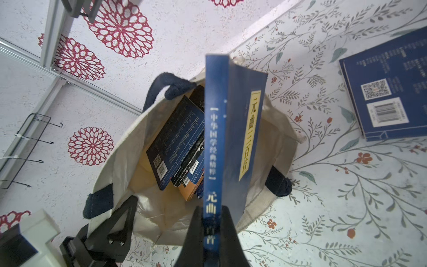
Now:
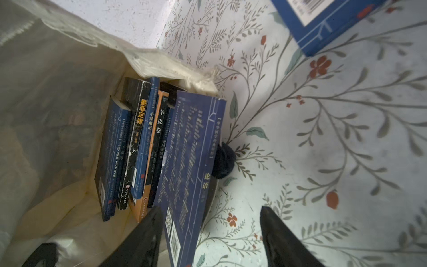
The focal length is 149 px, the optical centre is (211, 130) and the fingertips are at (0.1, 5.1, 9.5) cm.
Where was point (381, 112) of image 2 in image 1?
[392, 199]
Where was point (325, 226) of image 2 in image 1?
[342, 246]
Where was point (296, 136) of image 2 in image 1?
[337, 190]
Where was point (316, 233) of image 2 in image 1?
[335, 248]
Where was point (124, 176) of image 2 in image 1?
[188, 164]
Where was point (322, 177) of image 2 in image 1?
[348, 219]
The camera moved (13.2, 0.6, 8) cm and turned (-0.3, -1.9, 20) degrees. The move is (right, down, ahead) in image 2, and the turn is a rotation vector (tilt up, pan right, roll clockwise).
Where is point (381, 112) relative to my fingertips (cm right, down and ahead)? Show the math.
Match in image 1: (392, 199)
Lens distortion: small, but non-square pixels can throw off triangulation
Depth ≈ 9.2 cm
Right of the camera = (x - centre x) * depth / focal length = (381 - 211) * 9.2 / 149 = 10.5 cm
Down from the camera = (y - centre y) * depth / focal length = (112 - 130) * 9.2 / 149 = -1.1 cm
From the fingertips = (right, down, depth) - fingertips = (10.5, -1.1, 9.2) - (0.1, 5.1, 9.5) = (10.4, -6.2, -0.3) cm
Is that point where the fingertips would close? no
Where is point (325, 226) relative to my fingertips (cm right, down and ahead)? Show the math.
Match in image 1: (342, 246)
Lens distortion: small
Corrected for the turn = (342, 246) rotated by (0.3, 1.9, -20) degrees = (384, 195)
Shift in x = 384 - 325 = 59 px
Pixels from centre = 384 - 211 = 173 px
Depth = (focal length * move right - pixels from centre * move ahead) / shift = (149 * 13.2 - 173 * 8) / 59 = (1966.8 - 1384) / 59 = 582.8 / 59 = 9.9 cm
Right of the camera ≈ 7.6 cm
Down from the camera ≈ 5.9 cm
From the fingertips = (right, down, depth) - fingertips = (7.6, 5.9, 9.9) - (0.1, 5.1, 9.5) = (7.5, 0.8, 0.4) cm
Is that point where the fingertips would close? no
